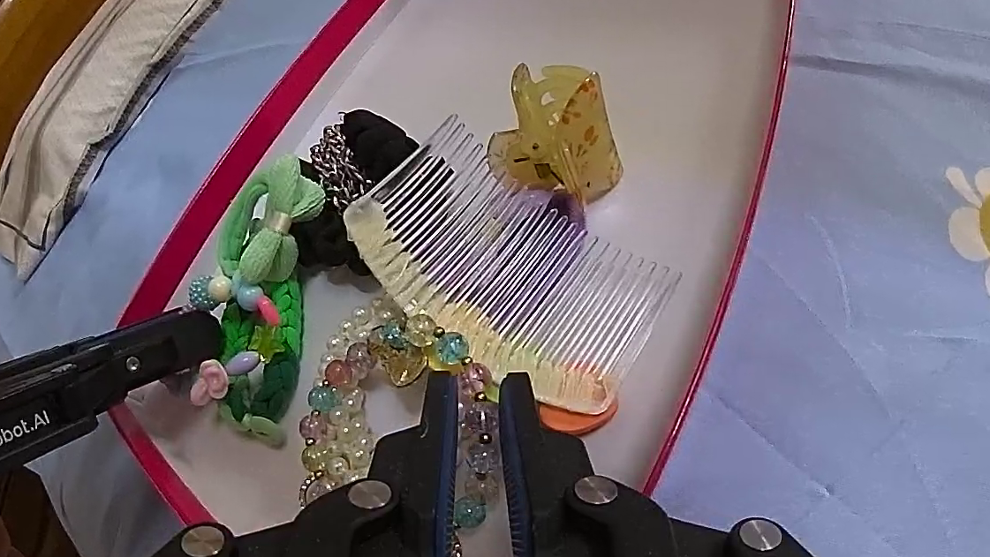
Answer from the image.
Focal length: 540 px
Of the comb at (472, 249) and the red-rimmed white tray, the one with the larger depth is the red-rimmed white tray.
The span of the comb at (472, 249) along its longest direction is 8.2cm.
